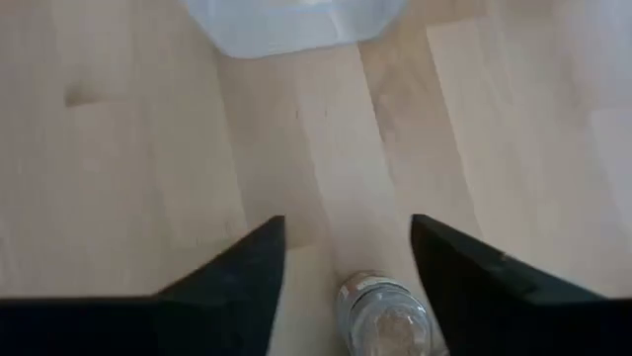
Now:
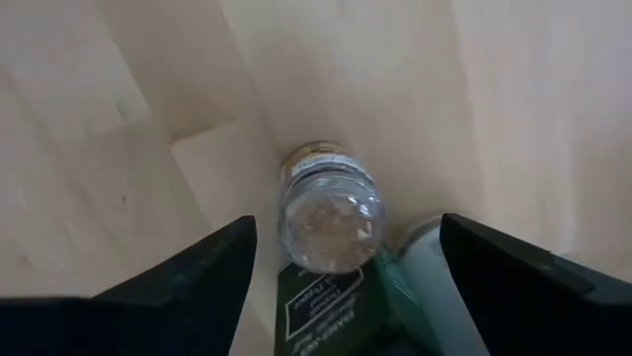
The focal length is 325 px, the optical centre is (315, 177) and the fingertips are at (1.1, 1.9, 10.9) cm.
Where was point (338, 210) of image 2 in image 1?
[396, 318]
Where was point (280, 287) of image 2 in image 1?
out of view
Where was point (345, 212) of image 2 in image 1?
[402, 319]
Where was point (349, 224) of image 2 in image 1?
[406, 331]
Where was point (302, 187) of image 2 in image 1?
[365, 301]
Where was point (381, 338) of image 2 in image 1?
out of view
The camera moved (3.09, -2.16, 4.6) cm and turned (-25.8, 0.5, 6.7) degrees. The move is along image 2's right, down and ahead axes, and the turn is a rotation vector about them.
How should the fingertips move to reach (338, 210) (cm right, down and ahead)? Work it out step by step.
Match in image 1: (396, 318)
Lens distortion: small
With the camera's turn undone = (396, 318) rotated by (25.8, -0.5, -6.7) degrees = (393, 155)
Parallax in x = 393 - 338 = 55 px
Pixels from centre = 393 - 315 = 78 px
Depth = (focal length * move right - pixels from centre * move ahead) / parallax = (325 * 3.09 - 78 * 4.6) / 55 = (1004.25 - 358.8) / 55 = 645.45 / 55 = 11.7 cm
Right of the camera = (x - centre x) * depth / focal length = (338 - 315) * 11.7 / 325 = 0.8 cm
Down from the camera = (y - centre y) * depth / focal length = (210 - 177) * 11.7 / 325 = 1.2 cm
Offset = (right, down, depth) - fingertips = (0.8, 1.2, 11.7) - (1.1, 1.9, 10.9) = (-0.3, -0.7, 0.8) cm
Would closing now pinch that exact spot? maybe
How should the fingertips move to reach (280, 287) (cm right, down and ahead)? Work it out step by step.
Match in image 1: out of view, so can't triangulate
Depth by eye ~ 16.4 cm
Right of the camera = (x - centre x) * depth / focal length = (280 - 315) * 16.4 / 325 = -1.8 cm
Down from the camera = (y - centre y) * depth / focal length = (287 - 177) * 16.4 / 325 = 5.6 cm
Offset = (right, down, depth) - fingertips = (-1.8, 5.6, 16.4) - (1.1, 1.9, 10.9) = (-2.9, 3.7, 5.5) cm
Would closing now pinch that exact spot? no
